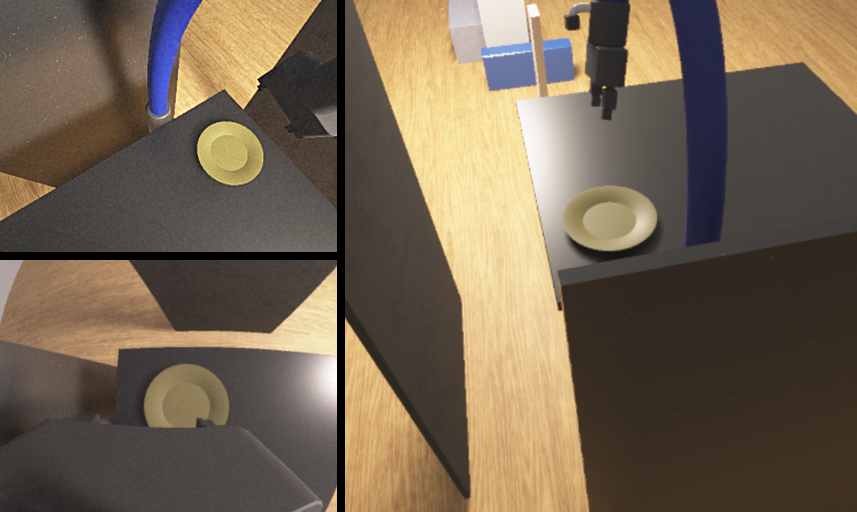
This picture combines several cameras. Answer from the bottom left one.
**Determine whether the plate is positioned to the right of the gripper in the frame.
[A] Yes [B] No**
[A]

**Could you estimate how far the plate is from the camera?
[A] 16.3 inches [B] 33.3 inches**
[A]

